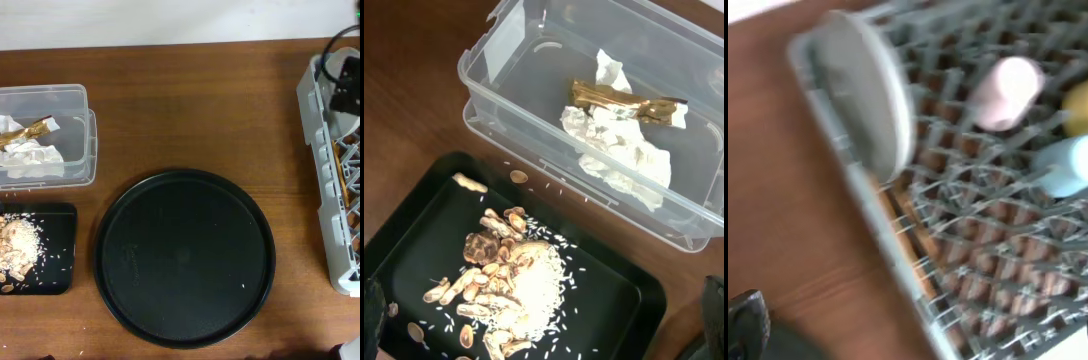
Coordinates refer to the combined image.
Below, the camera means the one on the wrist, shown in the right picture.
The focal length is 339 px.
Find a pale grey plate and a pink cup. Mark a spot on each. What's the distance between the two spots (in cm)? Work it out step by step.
Pale grey plate: pixel (856, 99), depth ≈ 39.5 cm
Pink cup: pixel (1006, 88), depth ≈ 39.9 cm
Gap across the image ≈ 17.7 cm
Depth gap = 39.9 − 39.5 = 0.4 cm
Straight-line distance = √(gap across the image² + depth gap²) = √(17.7² + 0.4²) = 17.7 cm
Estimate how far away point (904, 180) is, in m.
0.470
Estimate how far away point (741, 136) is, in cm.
46.0
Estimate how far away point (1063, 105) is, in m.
0.472
